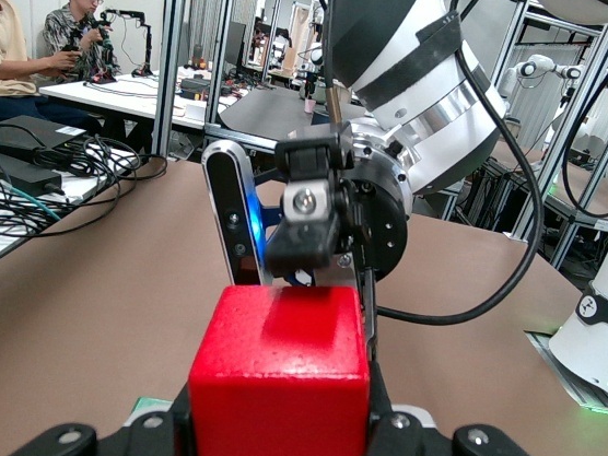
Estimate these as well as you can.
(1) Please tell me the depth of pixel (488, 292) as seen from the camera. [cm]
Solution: Around 96 cm
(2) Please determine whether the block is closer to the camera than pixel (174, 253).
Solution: Yes
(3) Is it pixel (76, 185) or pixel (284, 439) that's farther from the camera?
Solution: Pixel (76, 185)
